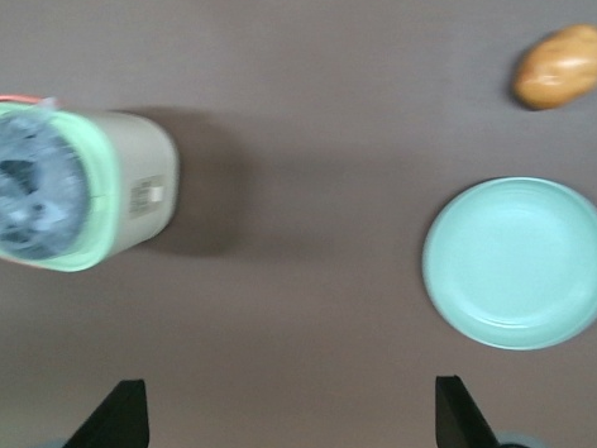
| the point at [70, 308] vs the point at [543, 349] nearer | The point at [543, 349]. |
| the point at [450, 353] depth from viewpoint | 587 mm. |
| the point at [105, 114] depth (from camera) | 527 mm. |
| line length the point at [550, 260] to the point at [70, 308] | 638 mm. |
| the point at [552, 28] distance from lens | 491 mm. |
